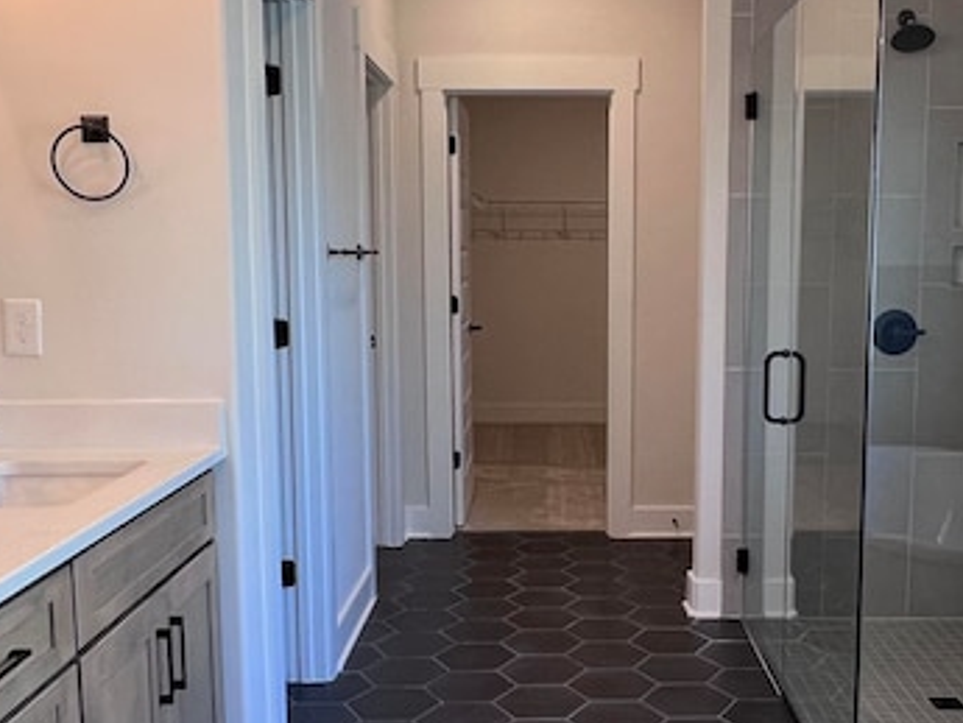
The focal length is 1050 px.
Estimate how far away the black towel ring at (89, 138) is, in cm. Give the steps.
Edges: (89, 113), (89, 204)
Physical size ≈ 19.4 cm
Size in pixels = 204 − 113 = 91 px
Depth = focal length × physical size / size in pixels = 1050 × 19.4 / 91 = 223.8 cm
